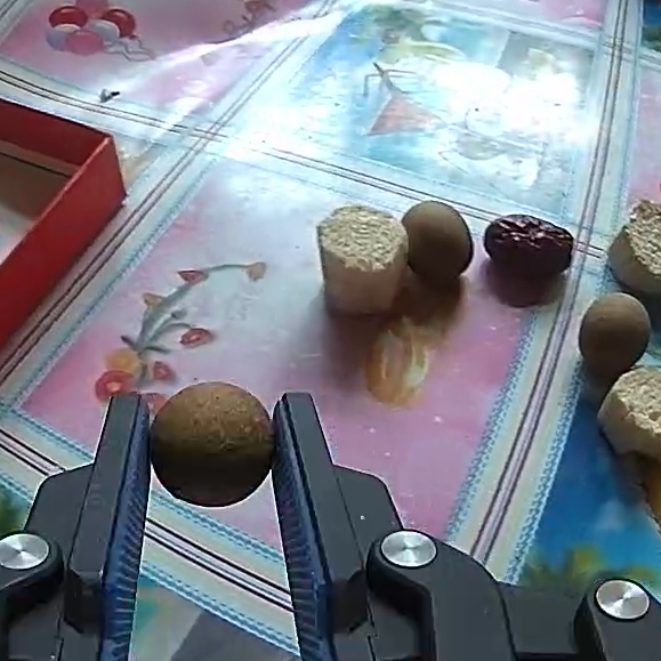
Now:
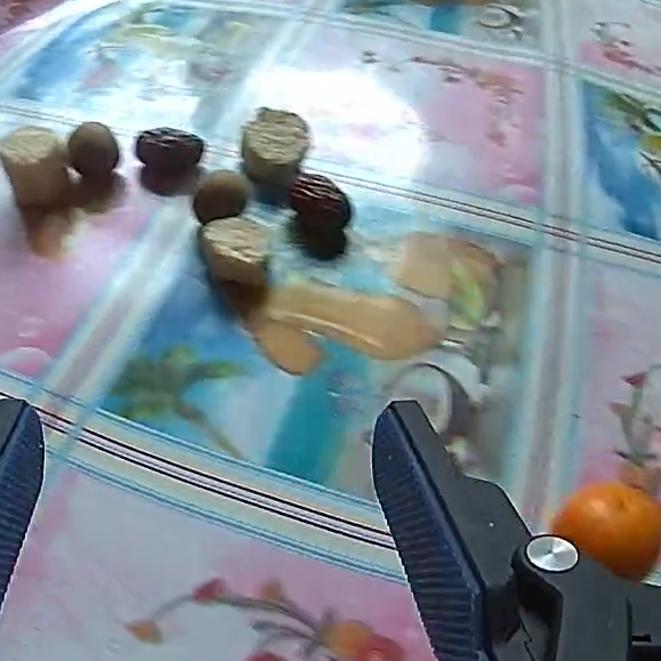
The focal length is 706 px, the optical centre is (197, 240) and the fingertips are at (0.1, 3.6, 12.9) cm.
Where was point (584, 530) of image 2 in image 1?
out of view
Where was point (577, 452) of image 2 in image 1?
out of view
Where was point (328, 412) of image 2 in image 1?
out of view
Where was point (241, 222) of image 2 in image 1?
[648, 372]
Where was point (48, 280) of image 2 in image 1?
[398, 440]
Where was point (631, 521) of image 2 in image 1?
out of view
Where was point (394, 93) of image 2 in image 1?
out of view
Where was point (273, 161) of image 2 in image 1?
out of view
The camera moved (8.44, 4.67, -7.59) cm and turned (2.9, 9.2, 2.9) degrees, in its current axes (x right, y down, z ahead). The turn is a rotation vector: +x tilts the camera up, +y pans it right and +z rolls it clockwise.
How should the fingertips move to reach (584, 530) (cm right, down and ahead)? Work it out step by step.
Same point in image 1: out of view, so can't triangulate
Depth ~ 15.3 cm
Right of the camera ~ 10.1 cm
Down from the camera ~ 7.6 cm
From the fingertips = (right, down, depth) - fingertips = (10.1, 7.6, 15.3) - (0.1, 3.6, 12.9) = (10.0, 4.0, 2.4) cm
Is that point where the fingertips would close? no
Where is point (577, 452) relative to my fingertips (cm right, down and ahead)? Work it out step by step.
Same point in image 1: out of view, so can't triangulate
Depth ~ 19.2 cm
Right of the camera ~ 11.9 cm
Down from the camera ~ 6.7 cm
From the fingertips = (right, down, depth) - fingertips = (11.9, 6.7, 19.2) - (0.1, 3.6, 12.9) = (11.8, 3.1, 6.3) cm
Is that point where the fingertips would close? no
